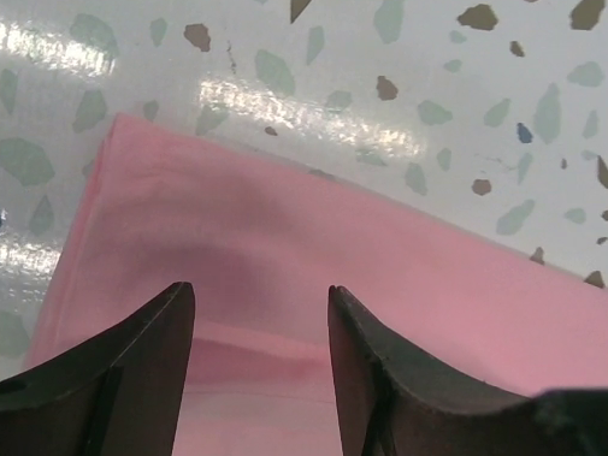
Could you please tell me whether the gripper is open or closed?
The gripper is open.
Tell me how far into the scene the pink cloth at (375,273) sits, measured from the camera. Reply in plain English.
21.0cm.
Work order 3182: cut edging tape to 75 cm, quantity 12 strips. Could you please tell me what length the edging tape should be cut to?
75 cm
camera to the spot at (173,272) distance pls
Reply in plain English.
Roughly 18.4cm from the viewpoint.
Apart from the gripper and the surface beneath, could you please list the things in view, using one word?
Cloth
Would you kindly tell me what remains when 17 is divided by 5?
A remainder of 2
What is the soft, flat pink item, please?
A folded piece of cloth
